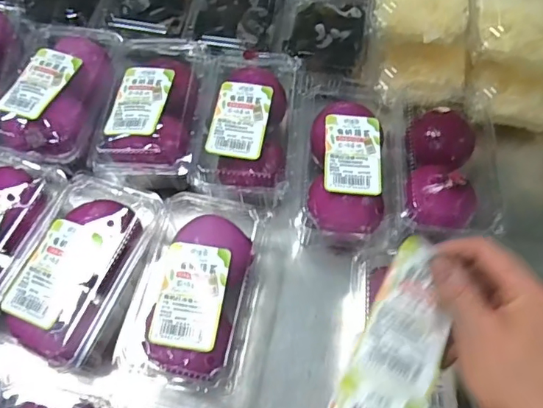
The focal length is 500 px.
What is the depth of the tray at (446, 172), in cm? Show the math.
Endpoints: (455, 99), (454, 230)
Physical span ≈ 14.0 cm
Span in pixels = √((455 - 454)² + (230 - 99)²) = 131 px
Depth = focal length · physical span / span in pixels = 500 · 14.0 / 131 = 53.4 cm
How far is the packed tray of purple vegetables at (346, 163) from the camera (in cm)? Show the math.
Endpoints: (351, 82), (344, 251)
Physical span ≈ 18.1 cm
Span in pixels = √((351 - 344)² + (251 - 82)²) = 169 px
Depth = focal length · physical span / span in pixels = 500 · 18.1 / 169 = 53.6 cm
